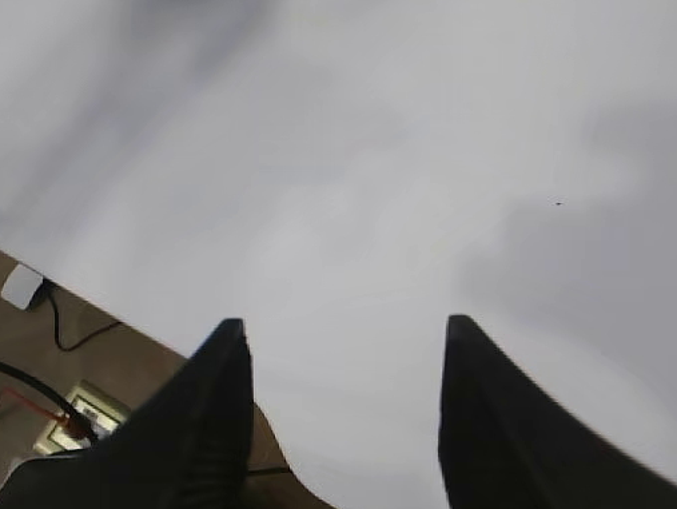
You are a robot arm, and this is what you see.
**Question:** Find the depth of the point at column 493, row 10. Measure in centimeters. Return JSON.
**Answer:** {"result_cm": 43.3}

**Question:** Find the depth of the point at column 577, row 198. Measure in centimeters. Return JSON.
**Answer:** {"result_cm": 37.3}

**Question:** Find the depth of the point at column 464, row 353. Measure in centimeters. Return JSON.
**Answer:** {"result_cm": 10.2}

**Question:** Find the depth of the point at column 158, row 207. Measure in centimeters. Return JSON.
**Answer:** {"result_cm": 39.8}

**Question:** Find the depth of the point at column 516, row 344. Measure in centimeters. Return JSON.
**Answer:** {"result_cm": 34.3}

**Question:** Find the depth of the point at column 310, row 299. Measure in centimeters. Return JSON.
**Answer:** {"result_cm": 36.4}

